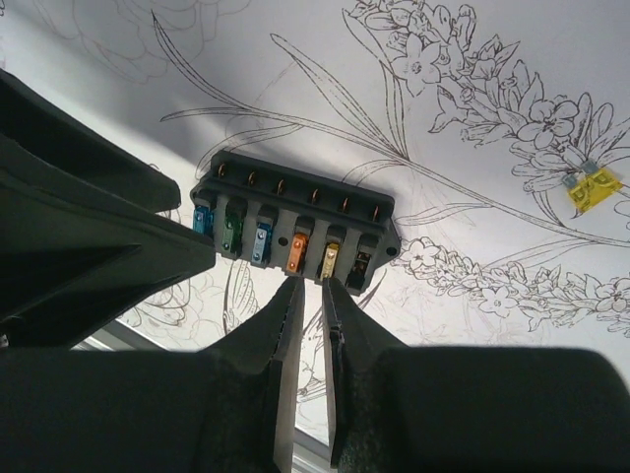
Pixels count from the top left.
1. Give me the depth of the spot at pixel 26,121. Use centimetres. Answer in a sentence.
From the lens, the spot at pixel 26,121 is about 13 cm away.
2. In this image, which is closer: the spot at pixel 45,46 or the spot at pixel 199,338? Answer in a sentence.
Of the spot at pixel 45,46 and the spot at pixel 199,338, the lower depth value goes to the spot at pixel 45,46.
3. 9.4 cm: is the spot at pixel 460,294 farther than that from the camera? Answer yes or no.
Yes.
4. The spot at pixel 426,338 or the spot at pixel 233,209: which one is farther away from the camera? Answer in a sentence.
Between the spot at pixel 426,338 and the spot at pixel 233,209, the more distant from the lens is the spot at pixel 426,338.
